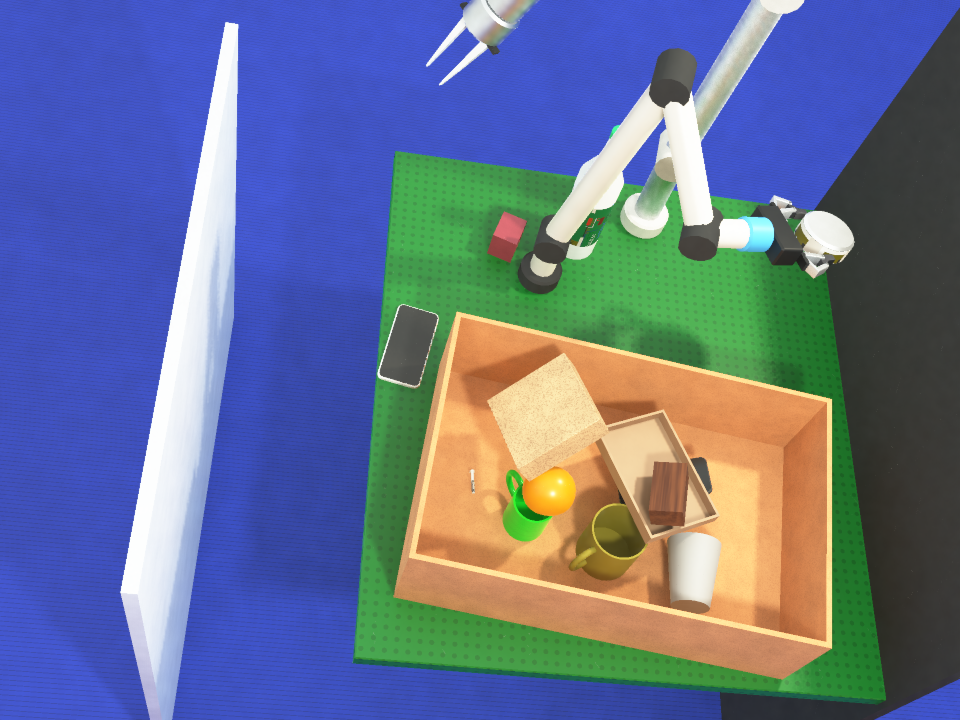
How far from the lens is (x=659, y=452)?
6.024 feet

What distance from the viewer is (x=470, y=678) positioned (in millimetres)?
2385

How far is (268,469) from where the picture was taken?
2521mm

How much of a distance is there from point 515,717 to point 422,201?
1040mm

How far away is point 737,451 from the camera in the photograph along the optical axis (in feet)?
6.455

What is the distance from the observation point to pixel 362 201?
2907 millimetres

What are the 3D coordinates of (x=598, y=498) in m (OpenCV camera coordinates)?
(0.187, 0.219, 1.878)

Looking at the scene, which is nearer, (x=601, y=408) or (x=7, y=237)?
(x=601, y=408)

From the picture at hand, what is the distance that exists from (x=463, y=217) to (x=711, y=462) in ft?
1.986

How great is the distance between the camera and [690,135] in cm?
162.4

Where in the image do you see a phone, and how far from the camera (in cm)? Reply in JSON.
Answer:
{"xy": [408, 346], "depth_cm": 194.2}

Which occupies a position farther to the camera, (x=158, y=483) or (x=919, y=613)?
(x=919, y=613)

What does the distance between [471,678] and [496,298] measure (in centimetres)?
82.6

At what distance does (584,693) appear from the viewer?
2413mm

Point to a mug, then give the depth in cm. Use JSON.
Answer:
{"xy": [614, 539], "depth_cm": 184.4}

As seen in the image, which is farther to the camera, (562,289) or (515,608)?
(562,289)

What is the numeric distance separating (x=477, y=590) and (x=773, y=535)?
1.749 feet

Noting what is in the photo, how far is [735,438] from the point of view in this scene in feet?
6.493

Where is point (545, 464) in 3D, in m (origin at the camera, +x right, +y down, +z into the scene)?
(0.094, 0.150, 1.701)
